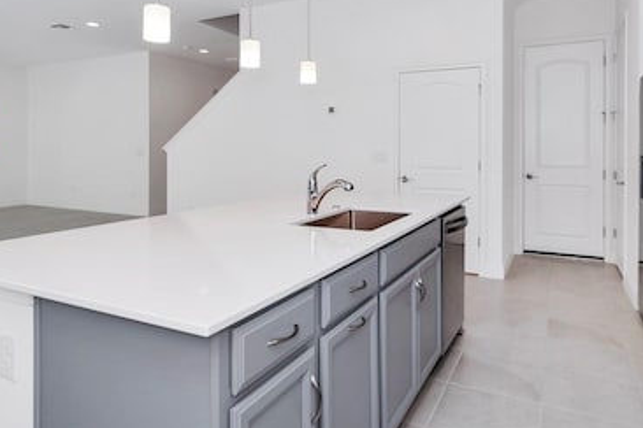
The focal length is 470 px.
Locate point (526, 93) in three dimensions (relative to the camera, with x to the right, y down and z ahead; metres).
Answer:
(2.37, -1.41, 5.30)

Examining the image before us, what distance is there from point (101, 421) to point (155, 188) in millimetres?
7833

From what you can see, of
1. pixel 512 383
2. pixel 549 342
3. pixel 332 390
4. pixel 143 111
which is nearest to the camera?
pixel 332 390

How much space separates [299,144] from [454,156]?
5.91ft

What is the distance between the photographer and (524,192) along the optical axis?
551 centimetres

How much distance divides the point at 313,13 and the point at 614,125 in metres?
3.46

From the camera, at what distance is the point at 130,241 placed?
186 centimetres

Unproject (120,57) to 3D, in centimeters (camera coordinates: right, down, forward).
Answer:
(-375, -295, 844)

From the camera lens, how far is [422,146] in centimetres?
476

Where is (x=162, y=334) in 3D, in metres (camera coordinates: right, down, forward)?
(-0.37, 0.27, 1.16)

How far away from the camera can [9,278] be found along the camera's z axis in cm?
132

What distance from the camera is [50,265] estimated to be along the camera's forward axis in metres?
1.47

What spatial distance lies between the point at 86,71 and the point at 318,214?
8.25 meters

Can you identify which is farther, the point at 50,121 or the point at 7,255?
the point at 50,121

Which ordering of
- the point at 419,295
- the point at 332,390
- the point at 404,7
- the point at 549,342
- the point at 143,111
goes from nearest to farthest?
the point at 332,390 → the point at 419,295 → the point at 549,342 → the point at 404,7 → the point at 143,111

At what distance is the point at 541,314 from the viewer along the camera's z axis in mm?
3666

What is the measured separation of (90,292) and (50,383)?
0.36m

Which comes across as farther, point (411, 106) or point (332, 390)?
point (411, 106)

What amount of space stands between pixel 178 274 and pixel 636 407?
7.71 feet

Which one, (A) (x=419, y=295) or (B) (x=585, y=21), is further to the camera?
(B) (x=585, y=21)

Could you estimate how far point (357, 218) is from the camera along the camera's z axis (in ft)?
9.11

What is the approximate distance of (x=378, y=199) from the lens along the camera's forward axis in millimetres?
3147

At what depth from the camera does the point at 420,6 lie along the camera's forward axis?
4.59 metres
